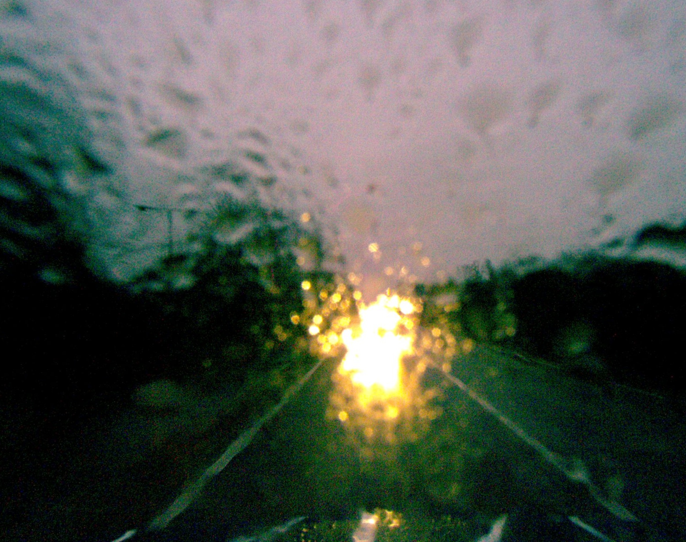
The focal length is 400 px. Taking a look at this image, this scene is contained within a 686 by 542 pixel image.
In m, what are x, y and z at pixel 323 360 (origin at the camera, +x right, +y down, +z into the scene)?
(-0.70, 3.30, 14.45)

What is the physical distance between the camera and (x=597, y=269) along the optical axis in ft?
112

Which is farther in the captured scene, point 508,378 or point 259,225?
point 259,225

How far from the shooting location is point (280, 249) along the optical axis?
71212mm

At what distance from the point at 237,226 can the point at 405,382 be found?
2148 inches

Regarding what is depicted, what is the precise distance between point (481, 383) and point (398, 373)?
7.62 feet

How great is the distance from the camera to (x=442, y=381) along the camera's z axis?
29.2 feet

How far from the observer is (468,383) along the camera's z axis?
861 centimetres

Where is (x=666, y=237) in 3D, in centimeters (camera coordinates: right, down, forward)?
(2587, -265, 3049)

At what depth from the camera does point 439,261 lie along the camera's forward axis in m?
2.57

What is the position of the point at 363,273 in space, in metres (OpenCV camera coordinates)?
(0.15, 0.02, 2.73)

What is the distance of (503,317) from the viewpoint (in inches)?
1113

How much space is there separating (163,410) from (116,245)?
10593 millimetres

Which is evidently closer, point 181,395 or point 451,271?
point 451,271

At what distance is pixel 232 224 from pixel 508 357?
51.0 m

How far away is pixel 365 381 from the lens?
9.10m

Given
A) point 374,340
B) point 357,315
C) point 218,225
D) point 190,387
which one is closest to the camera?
point 190,387

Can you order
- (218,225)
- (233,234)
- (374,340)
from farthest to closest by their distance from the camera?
(233,234) → (218,225) → (374,340)

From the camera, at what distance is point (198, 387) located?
10.3 m

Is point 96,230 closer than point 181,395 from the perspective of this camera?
No

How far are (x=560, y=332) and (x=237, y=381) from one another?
15.9m

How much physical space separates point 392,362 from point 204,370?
6339 mm

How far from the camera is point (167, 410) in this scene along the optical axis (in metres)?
8.03
